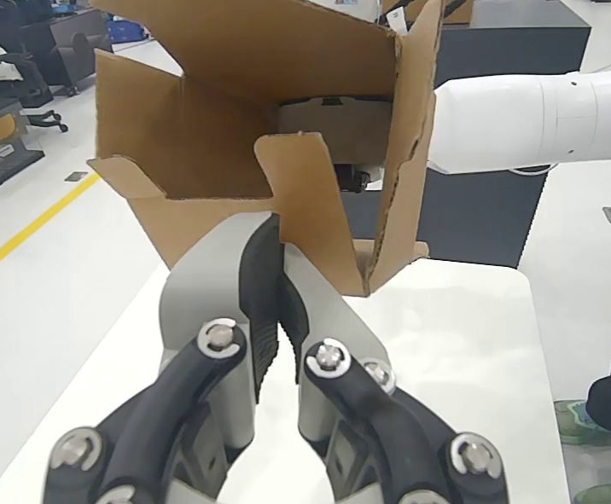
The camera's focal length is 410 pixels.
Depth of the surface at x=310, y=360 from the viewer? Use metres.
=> Maybe 0.087 metres.
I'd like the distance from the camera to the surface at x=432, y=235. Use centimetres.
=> Roughly 130.0 centimetres from the viewpoint.
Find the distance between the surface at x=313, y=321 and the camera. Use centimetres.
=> About 10.2 centimetres.
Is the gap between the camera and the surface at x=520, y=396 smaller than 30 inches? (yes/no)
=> yes
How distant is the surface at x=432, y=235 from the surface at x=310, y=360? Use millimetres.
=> Roughly 1277 millimetres.
